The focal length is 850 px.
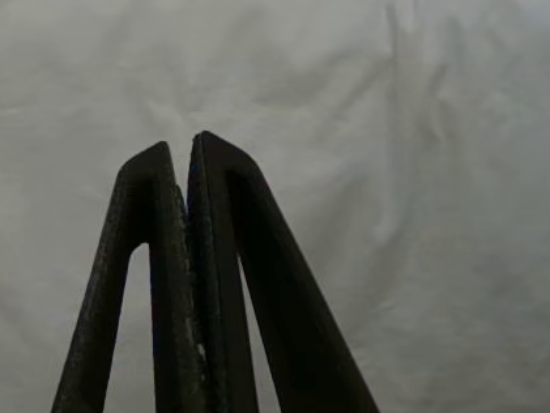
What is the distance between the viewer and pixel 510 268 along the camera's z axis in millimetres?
547

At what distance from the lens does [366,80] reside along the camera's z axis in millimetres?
509

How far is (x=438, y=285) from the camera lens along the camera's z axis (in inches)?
21.77

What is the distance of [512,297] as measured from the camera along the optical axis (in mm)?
555

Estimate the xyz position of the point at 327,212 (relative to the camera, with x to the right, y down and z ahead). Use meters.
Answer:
(0.029, 0.003, 0.522)

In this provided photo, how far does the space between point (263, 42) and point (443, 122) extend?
0.370 feet

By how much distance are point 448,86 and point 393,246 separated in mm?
100

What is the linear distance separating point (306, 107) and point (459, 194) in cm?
10.4

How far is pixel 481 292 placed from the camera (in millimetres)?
554

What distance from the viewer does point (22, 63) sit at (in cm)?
48.5

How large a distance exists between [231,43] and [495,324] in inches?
9.42

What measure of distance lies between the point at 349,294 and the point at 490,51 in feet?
0.539

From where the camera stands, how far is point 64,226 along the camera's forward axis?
0.500 metres

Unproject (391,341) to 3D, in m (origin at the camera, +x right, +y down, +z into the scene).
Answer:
(0.071, 0.086, 0.569)

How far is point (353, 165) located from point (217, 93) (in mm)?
90

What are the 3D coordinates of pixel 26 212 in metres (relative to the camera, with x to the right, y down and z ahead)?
(-0.149, 0.003, 0.496)

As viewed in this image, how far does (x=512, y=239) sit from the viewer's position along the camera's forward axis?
21.27 inches

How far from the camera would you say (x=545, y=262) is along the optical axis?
1.789 ft
